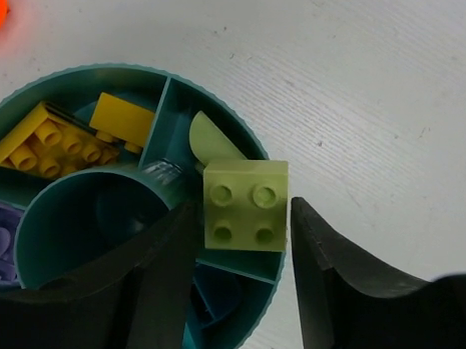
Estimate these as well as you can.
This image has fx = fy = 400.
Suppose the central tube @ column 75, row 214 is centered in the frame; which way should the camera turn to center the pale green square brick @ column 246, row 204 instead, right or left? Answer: Right.
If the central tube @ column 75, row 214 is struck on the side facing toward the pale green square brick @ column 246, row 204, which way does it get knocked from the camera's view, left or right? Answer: Left.
